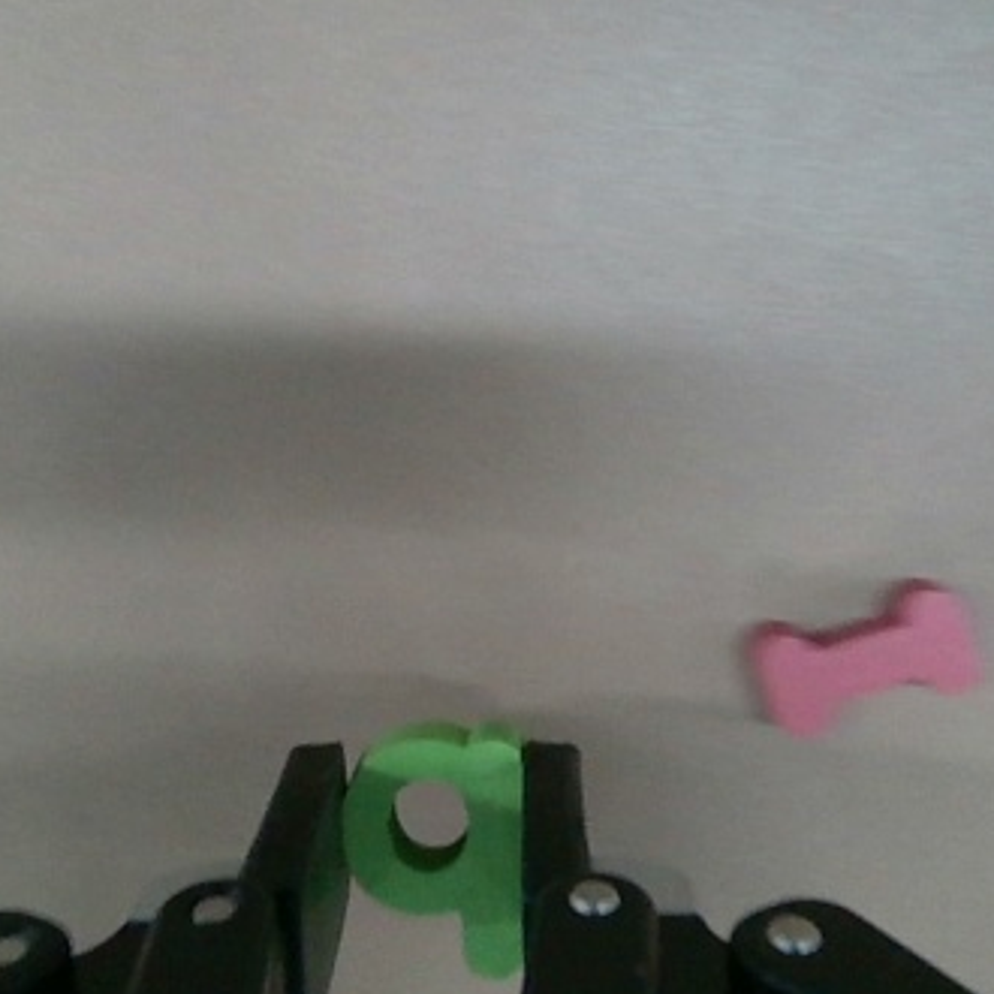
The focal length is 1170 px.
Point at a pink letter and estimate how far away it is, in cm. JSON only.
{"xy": [865, 664], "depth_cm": 17.6}
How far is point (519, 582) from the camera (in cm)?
18.4
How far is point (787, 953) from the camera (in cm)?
10.6
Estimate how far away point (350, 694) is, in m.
0.186
